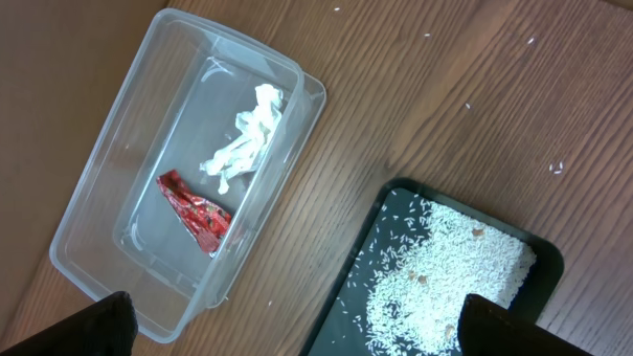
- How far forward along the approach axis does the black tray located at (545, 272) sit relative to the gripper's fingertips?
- 20.4 cm
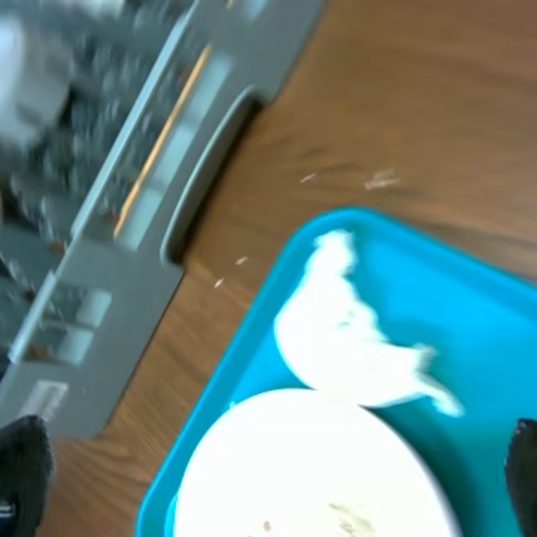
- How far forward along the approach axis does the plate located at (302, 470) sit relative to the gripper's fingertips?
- 15.0 cm
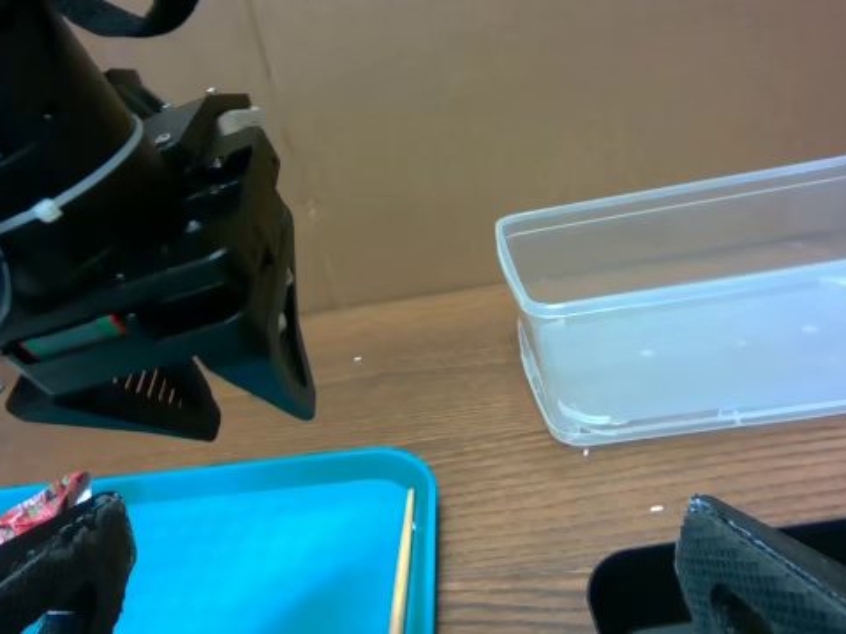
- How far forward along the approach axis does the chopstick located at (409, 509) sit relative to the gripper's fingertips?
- 19.6 cm
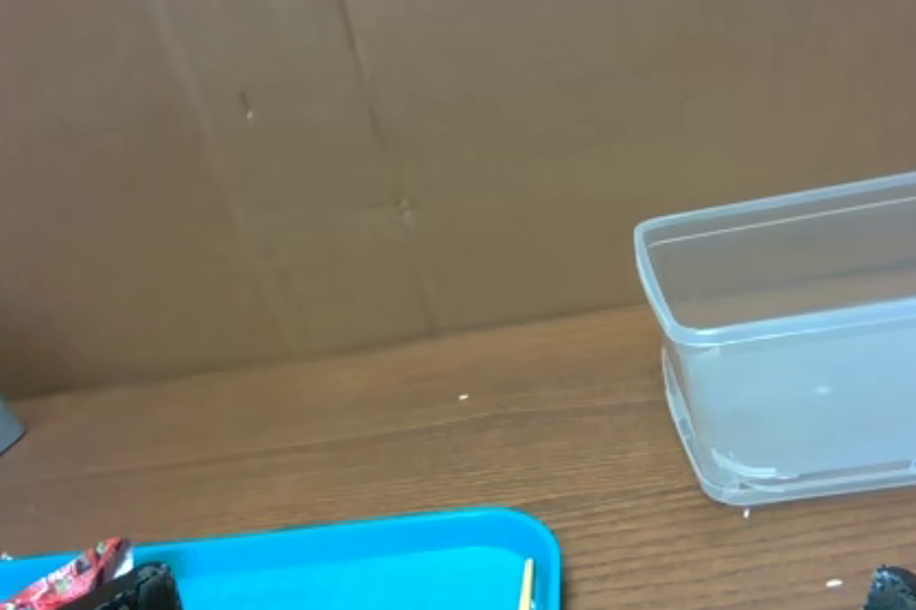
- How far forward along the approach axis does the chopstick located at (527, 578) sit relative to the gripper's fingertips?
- 19.9 cm
